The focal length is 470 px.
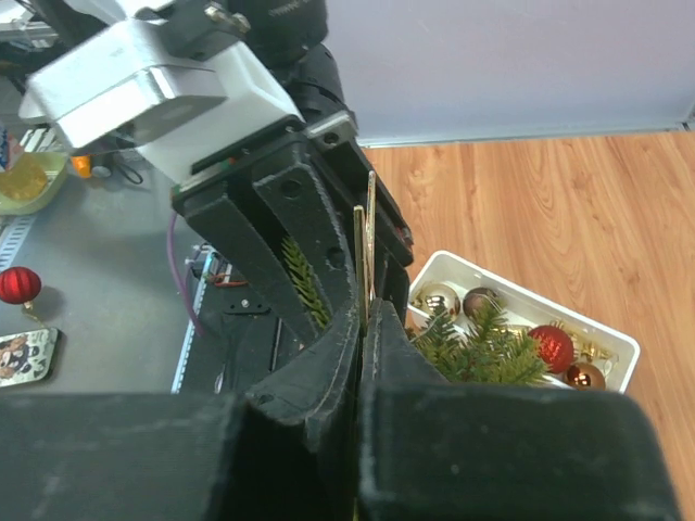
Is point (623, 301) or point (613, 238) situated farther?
point (613, 238)

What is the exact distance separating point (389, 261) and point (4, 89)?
3.08 meters

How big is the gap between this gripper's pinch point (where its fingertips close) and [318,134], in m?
0.07

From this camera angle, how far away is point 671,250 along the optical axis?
0.63 meters

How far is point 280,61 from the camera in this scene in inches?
8.68

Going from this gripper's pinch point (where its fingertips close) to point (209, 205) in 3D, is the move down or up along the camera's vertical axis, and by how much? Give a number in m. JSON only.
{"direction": "up", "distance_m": 0.037}

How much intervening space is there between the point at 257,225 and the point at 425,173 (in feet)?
2.10

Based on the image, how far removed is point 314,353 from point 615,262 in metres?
0.67

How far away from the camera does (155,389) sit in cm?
64.0

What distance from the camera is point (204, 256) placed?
29.58 inches

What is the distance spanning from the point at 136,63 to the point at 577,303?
2.034 feet

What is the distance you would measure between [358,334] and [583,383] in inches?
19.58

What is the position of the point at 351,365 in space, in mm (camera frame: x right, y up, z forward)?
(1, -21, 93)

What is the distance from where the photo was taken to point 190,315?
688mm

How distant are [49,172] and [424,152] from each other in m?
0.69

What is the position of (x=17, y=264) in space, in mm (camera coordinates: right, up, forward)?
(-543, -6, 805)

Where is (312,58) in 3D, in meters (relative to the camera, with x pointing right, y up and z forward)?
(-0.018, 0.104, 0.241)

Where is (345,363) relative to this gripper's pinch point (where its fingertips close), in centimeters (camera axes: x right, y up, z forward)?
(-0.5, -0.3, -5.5)

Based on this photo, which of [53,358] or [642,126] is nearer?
[53,358]

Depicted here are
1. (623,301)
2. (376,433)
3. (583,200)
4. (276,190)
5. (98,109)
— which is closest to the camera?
(376,433)

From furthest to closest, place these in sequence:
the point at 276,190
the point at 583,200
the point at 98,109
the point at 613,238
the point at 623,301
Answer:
1. the point at 583,200
2. the point at 613,238
3. the point at 623,301
4. the point at 276,190
5. the point at 98,109

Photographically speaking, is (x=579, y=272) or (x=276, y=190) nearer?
(x=276, y=190)

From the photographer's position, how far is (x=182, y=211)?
0.18 meters

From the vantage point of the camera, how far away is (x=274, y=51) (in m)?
0.22

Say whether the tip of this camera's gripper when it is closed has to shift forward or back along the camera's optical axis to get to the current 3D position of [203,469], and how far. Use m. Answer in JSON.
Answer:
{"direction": "back", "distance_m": 0.115}

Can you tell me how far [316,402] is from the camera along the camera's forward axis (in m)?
0.07

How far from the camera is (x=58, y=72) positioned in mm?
134
